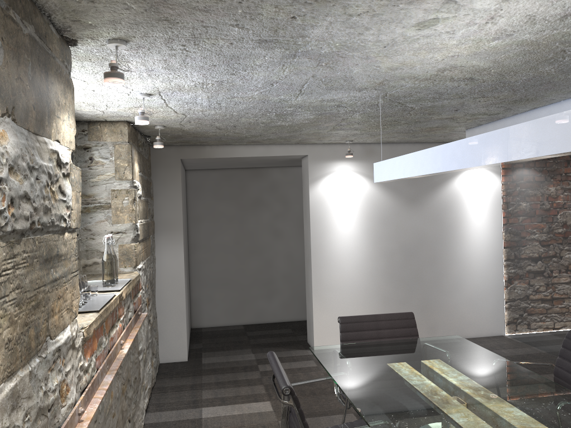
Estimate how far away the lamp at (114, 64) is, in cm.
186.1
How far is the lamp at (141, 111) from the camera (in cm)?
272.0
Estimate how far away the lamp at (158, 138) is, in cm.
374.8
